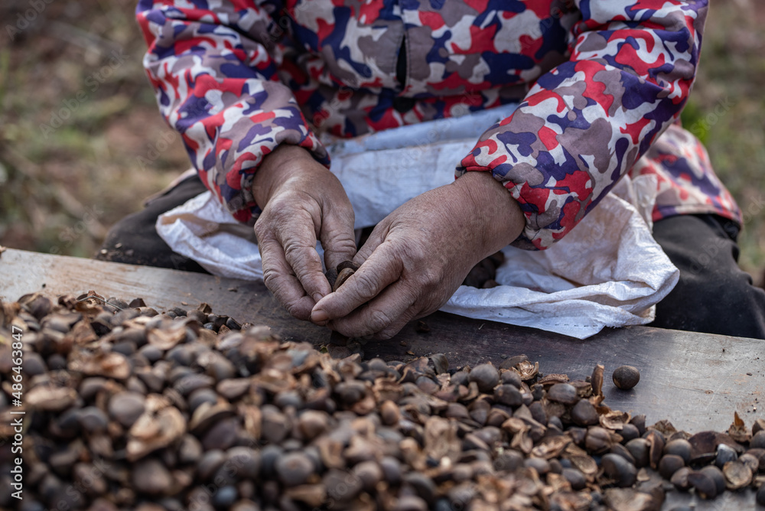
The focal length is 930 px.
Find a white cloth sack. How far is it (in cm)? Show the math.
Position in the image: (528, 281)
Edges: (161, 216), (677, 269)
Span in pixels = sqrt((677 - 161)**2 + (269 - 216)**2) = 519 px
True span ~ 47.0 cm
Depth = focal length * true span / span in pixels = 930 * 47.0 / 519 = 84.2 cm
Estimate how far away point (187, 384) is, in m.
0.569
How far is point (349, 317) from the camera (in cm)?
71.0
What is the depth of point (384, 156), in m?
0.862
